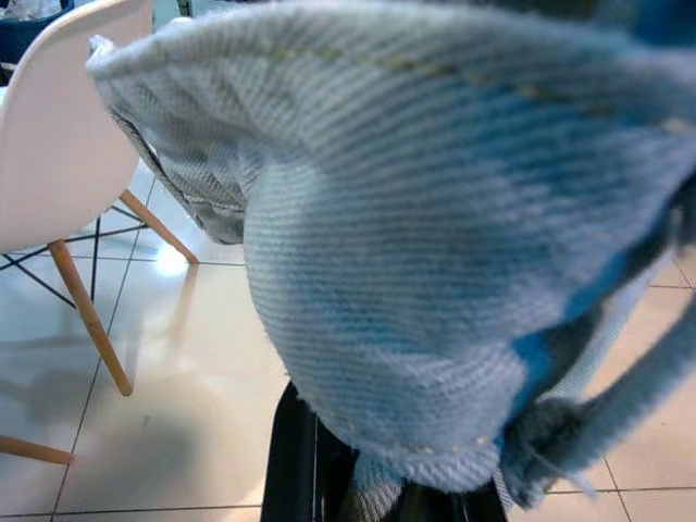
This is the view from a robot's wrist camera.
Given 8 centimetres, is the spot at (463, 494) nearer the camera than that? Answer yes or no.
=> Yes
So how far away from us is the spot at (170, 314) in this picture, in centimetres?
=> 97.3 centimetres
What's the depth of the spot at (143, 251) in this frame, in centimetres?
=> 106.3 centimetres
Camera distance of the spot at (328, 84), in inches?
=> 1.9 inches
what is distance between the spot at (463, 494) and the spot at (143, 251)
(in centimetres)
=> 113.1 centimetres
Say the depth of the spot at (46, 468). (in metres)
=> 0.765 metres
